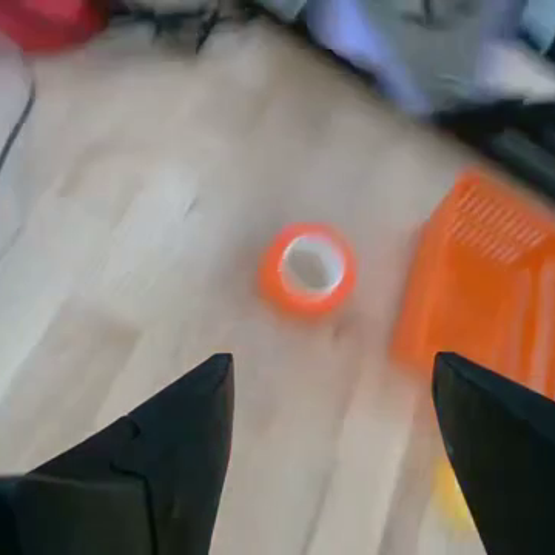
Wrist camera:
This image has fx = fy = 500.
Q1. how far ahead along the gripper direction is the tape roll
A1. approx. 221 millimetres

